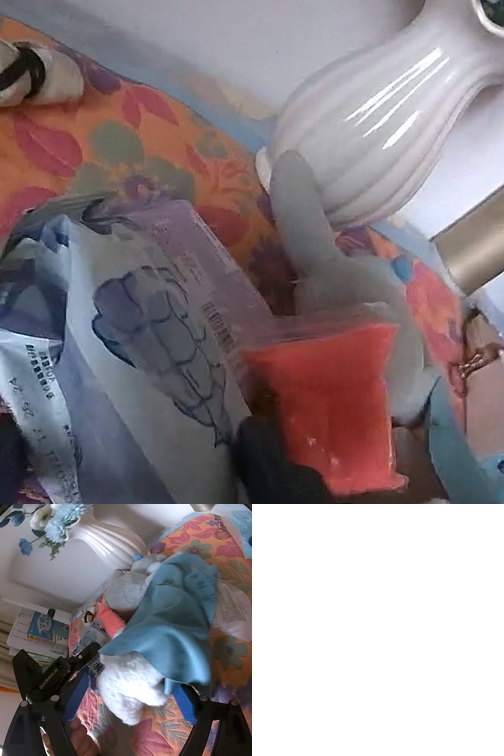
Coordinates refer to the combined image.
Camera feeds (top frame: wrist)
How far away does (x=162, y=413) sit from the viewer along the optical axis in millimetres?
95

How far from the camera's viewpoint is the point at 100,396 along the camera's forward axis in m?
0.090

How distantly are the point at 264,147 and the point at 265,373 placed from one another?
0.177 m

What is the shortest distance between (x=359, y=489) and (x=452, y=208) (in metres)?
0.388

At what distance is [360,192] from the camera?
0.812 ft

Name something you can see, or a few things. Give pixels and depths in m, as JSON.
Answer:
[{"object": "plastic pack", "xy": [134, 404], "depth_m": 0.092}, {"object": "vase", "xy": [383, 124], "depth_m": 0.229}]

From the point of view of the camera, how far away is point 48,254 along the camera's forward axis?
0.315ft

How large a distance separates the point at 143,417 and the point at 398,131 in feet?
0.647

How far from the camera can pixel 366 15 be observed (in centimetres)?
30.4

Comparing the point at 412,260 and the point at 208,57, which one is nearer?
the point at 208,57

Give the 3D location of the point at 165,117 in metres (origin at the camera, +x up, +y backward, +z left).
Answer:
(0.073, -0.242, 0.044)

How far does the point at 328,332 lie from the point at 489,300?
20.67 inches

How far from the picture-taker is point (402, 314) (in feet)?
0.590

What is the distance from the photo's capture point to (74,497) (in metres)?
0.093

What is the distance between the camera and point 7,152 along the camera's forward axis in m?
0.157

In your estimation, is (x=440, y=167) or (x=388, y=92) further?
(x=440, y=167)

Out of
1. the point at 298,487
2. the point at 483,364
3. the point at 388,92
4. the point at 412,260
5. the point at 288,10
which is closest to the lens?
the point at 298,487

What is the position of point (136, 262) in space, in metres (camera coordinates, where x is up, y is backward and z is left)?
(-0.002, -0.109, 0.028)
